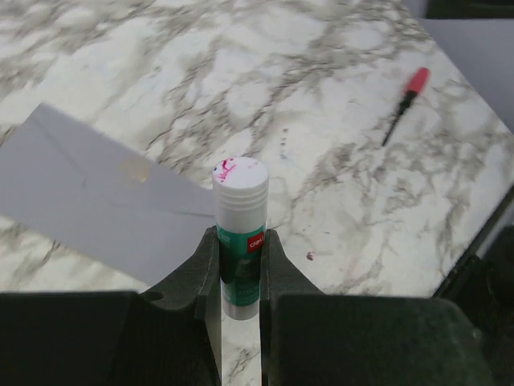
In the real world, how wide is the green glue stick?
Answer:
Around 0.7 in.
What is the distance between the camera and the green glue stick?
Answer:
Around 4.3 in.
